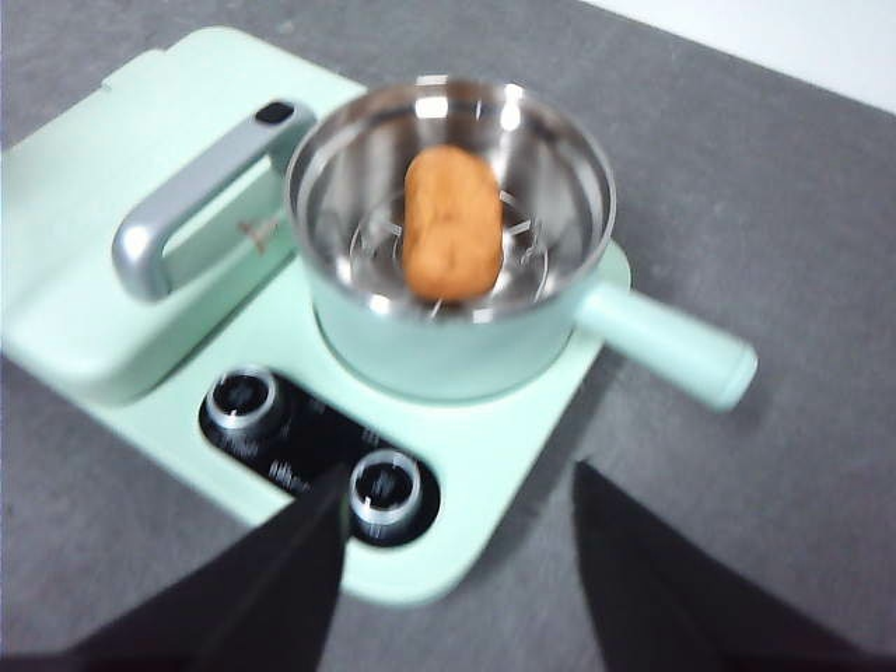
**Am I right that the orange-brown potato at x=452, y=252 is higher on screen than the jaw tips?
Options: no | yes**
yes

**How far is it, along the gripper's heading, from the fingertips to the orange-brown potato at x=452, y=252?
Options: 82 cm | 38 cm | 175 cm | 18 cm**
18 cm

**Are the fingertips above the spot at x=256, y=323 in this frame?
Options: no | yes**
no

